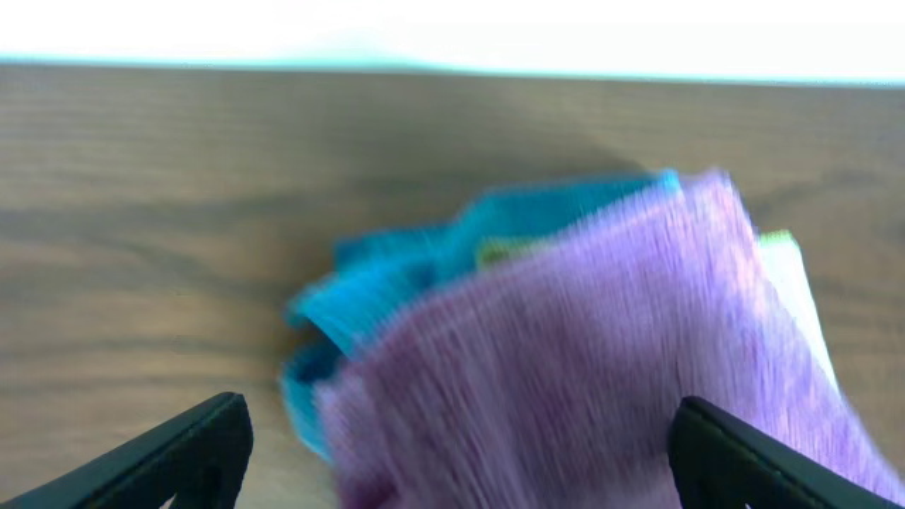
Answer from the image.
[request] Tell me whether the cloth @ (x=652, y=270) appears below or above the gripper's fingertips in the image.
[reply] The cloth @ (x=652, y=270) appears above the gripper's fingertips in the image.
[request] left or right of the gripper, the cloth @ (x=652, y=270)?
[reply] Right, no doubt.
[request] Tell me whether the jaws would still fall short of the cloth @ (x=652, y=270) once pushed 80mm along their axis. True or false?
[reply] false
